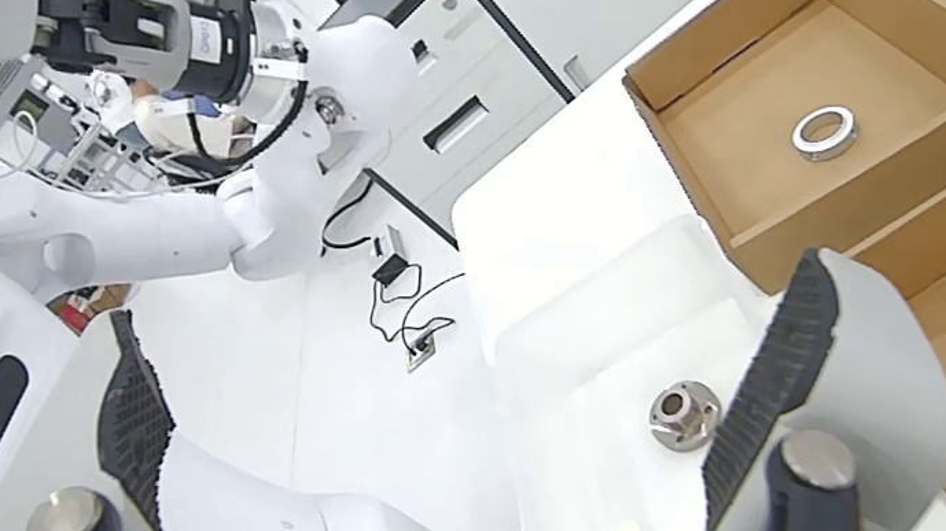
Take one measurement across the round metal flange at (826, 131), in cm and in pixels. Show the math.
Actual size ≈ 5.2 cm
Endpoints: (796, 147), (855, 118)
Size in the image = √((855 − 796)² + (147 − 118)²) = 66 px
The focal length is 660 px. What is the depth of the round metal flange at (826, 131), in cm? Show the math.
Depth = focal length × actual size ÷ size in the image = 660 × 5.2 ÷ 66 = 52.0 cm
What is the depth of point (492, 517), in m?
1.66
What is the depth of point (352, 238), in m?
3.30
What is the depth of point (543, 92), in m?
1.06
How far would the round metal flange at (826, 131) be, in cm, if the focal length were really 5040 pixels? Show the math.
Depth = focal length × actual size ÷ size in the image = 5040 × 5.2 ÷ 66 = 397.1 cm
